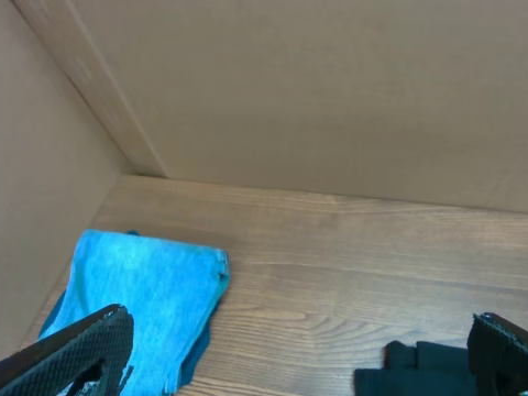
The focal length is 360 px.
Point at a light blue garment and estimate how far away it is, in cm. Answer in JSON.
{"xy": [162, 276], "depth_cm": 55.5}
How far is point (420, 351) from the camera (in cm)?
53.6
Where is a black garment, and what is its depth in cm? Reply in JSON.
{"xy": [426, 367], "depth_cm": 52.5}
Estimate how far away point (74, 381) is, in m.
0.073
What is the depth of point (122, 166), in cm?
81.2
